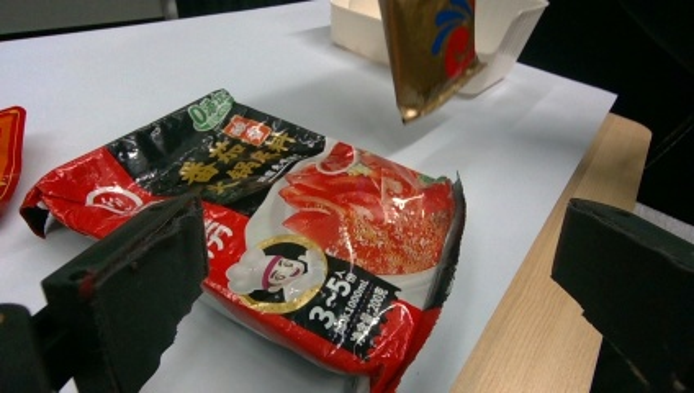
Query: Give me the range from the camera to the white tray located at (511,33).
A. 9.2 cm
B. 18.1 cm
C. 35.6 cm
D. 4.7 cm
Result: C. 35.6 cm
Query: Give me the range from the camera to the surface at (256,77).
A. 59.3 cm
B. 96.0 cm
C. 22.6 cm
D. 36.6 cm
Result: D. 36.6 cm
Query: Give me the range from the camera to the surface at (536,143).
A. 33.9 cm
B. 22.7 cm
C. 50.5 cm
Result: A. 33.9 cm
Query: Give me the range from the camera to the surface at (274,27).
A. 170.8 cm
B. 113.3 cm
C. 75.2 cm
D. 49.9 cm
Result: D. 49.9 cm
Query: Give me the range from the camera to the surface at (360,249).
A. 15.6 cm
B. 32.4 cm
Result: A. 15.6 cm
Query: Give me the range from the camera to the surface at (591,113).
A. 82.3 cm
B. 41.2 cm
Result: B. 41.2 cm
